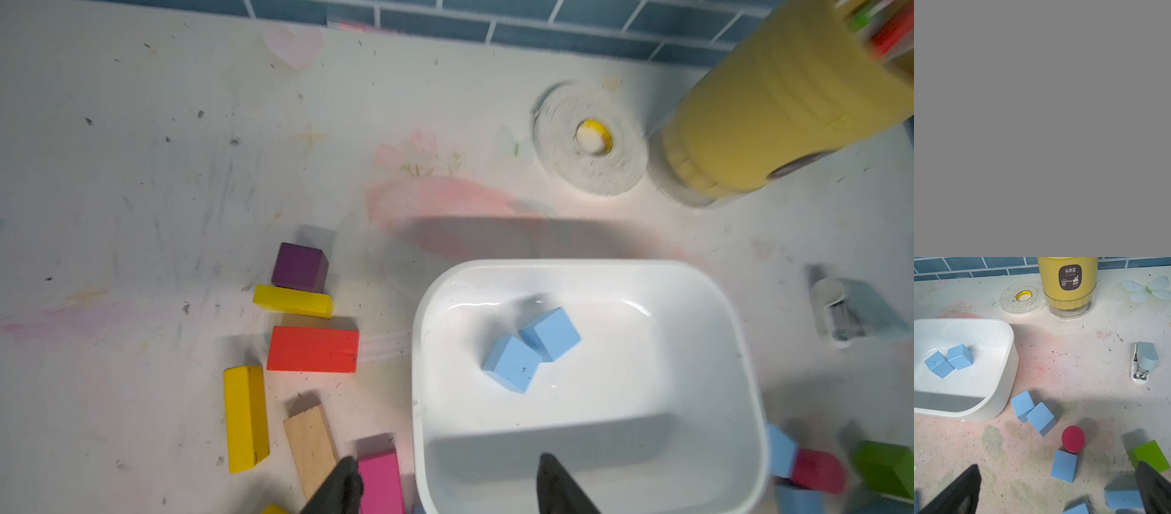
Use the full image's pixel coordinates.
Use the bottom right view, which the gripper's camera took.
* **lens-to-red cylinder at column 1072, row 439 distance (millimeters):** 202
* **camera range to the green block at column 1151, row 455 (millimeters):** 183
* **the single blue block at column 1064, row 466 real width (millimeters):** 29
